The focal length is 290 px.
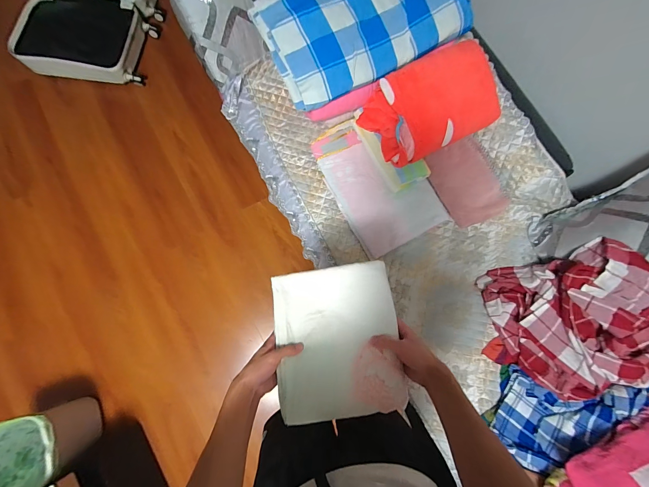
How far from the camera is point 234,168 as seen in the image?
55.63 inches

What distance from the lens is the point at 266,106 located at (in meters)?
1.07

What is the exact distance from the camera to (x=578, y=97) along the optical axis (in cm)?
95.2

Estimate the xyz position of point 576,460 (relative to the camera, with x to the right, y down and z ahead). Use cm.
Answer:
(62.3, 53.6, 71.3)

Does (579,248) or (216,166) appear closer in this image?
(579,248)

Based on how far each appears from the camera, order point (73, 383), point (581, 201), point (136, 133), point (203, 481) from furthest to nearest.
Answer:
1. point (136, 133)
2. point (73, 383)
3. point (581, 201)
4. point (203, 481)

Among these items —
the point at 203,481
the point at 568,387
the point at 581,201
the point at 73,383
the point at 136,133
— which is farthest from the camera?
the point at 136,133

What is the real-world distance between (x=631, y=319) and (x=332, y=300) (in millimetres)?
795

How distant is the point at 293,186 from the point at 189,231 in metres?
0.64

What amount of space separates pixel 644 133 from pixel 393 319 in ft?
2.90

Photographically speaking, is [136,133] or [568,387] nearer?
[568,387]

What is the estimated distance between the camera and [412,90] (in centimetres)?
81.8

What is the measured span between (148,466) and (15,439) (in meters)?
0.45

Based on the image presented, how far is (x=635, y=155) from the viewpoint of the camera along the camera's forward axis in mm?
795

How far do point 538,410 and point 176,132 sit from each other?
1.83 m

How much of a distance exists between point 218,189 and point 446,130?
1.03 m

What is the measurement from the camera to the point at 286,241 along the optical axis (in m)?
1.38

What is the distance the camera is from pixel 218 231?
1.37m

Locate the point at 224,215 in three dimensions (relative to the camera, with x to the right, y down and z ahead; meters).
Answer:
(-0.481, -0.132, 1.382)

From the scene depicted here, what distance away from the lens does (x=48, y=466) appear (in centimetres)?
93.0

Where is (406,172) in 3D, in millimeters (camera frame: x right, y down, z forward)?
(261, -228, 924)

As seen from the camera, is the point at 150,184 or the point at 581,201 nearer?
the point at 581,201

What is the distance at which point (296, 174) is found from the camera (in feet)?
3.42
